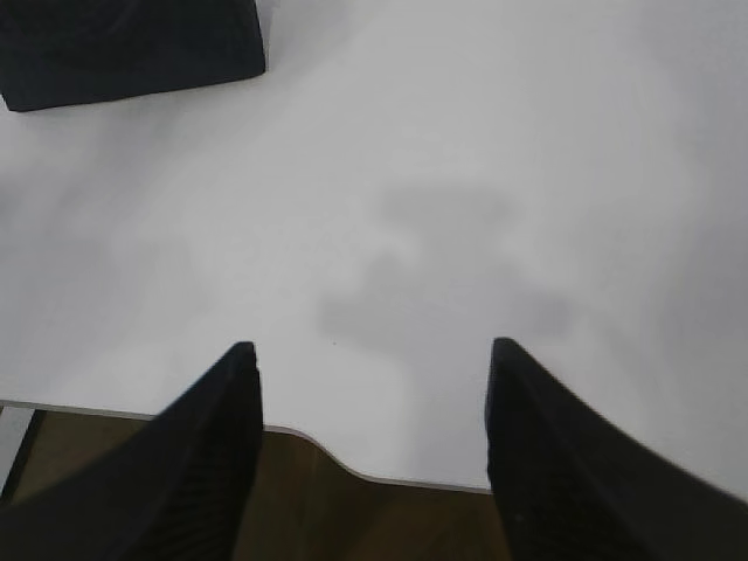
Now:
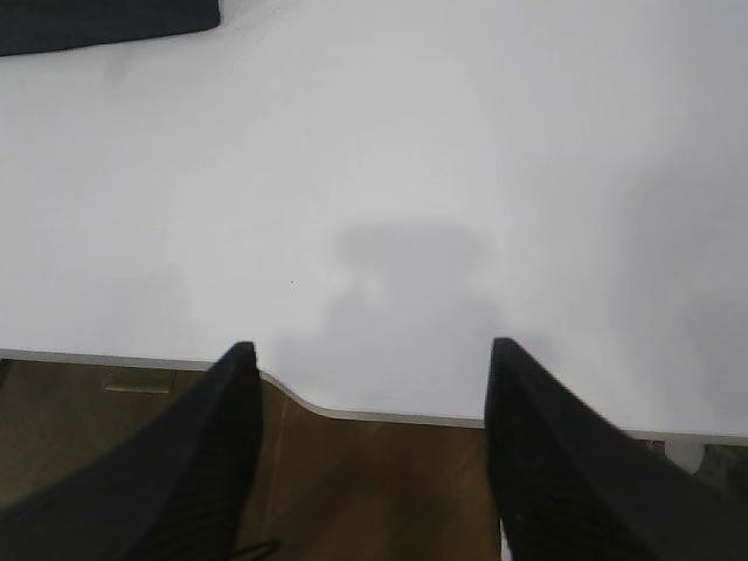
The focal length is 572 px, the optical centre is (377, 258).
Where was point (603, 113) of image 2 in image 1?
[646, 168]
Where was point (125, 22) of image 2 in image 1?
[176, 73]
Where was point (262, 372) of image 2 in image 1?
[303, 434]
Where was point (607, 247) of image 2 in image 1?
[645, 313]
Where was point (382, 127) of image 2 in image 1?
[422, 181]
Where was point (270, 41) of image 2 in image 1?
[314, 89]
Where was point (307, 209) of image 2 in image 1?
[348, 266]
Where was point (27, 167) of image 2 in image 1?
[85, 219]
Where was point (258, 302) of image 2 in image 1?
[300, 362]
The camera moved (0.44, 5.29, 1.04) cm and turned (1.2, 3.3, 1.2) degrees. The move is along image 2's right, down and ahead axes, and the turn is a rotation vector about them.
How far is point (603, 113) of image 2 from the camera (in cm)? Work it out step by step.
Match in image 1: (646, 168)
Lens distortion: small
With the camera's turn undone = (646, 168) rotated by (-1.2, -3.3, -1.2) degrees = (604, 177)
Parallax in y = 177 − 113 = 64 px
Pixels from centre = 177 − 258 = -81 px
Depth = (focal length × move down − pixels from centre × move ahead) / parallax = (572 × 5.29 − (-81) × 1.04) / 64 = (3025.88 − (-84.24)) / 64 = 3110.12 / 64 = 48.6 cm
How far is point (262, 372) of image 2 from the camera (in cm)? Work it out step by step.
Match in image 1: (303, 434)
Lens distortion: small
With the camera's turn undone = (303, 434) rotated by (-1.2, -3.3, -1.2) degrees = (273, 451)
Parallax in y = 451 − 372 = 79 px
Pixels from centre = 451 − 258 = 193 px
Depth = (focal length × move down − pixels from centre × move ahead) / parallax = (572 × 5.29 − 193 × 1.04) / 79 = (3025.88 − 200.72) / 79 = 2825.16 / 79 = 35.8 cm
